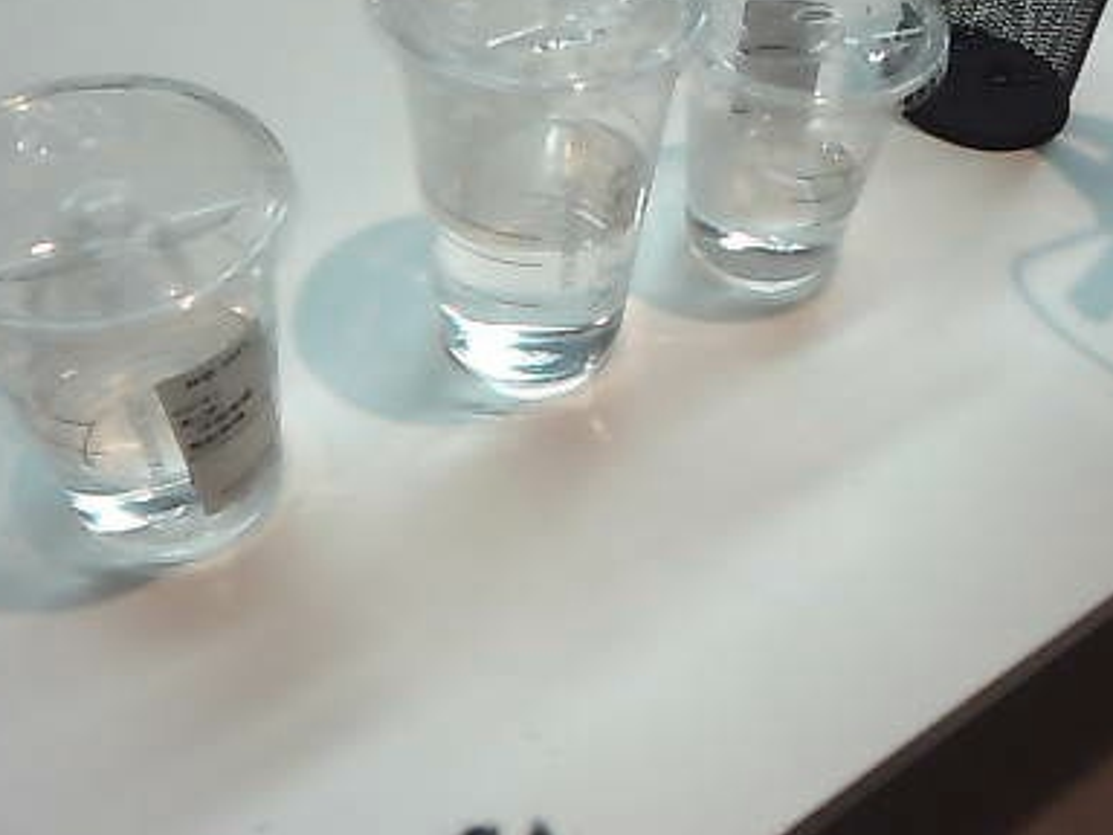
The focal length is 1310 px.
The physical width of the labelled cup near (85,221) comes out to 8.7 centimeters.
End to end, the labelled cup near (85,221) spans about 13.2 centimeters.
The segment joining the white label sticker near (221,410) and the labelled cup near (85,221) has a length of 6.2 centimeters.
